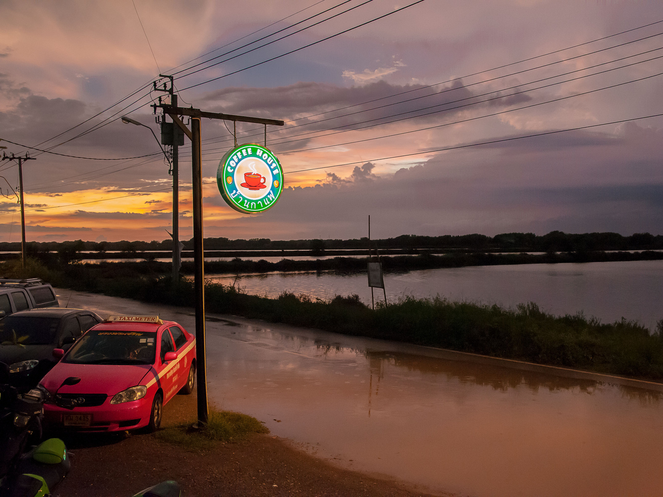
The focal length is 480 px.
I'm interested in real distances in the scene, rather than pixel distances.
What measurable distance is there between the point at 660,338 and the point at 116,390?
19563mm

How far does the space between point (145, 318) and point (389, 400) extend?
5151 mm

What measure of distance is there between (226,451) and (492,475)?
3.74 metres

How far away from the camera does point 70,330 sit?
9.79 metres

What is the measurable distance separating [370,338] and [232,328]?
5816 millimetres

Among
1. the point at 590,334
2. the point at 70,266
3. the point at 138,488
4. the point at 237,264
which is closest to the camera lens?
the point at 138,488

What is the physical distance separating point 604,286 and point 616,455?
147 feet

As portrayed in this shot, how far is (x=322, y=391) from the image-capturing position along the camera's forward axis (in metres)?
10.6

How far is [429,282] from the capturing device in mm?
53753

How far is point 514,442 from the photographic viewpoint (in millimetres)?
7666

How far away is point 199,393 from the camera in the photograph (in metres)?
7.59

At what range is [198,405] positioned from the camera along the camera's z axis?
24.7 feet

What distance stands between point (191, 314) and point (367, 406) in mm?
15932

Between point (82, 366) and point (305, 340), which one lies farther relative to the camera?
point (305, 340)

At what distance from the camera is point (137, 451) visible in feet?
21.9

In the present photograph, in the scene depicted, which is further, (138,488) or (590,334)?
(590,334)

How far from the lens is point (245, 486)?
5787 millimetres

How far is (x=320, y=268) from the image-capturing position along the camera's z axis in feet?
255

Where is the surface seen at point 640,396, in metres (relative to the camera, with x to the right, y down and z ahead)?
(7.10, 3.40, 10.79)

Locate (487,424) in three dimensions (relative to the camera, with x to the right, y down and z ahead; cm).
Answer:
(280, 317, 849)

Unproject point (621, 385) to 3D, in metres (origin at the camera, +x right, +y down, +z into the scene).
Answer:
(7.28, 3.45, 11.79)

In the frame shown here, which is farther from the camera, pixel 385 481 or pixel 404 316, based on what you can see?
pixel 404 316

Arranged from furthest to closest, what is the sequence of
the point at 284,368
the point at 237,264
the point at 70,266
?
the point at 237,264 > the point at 70,266 > the point at 284,368
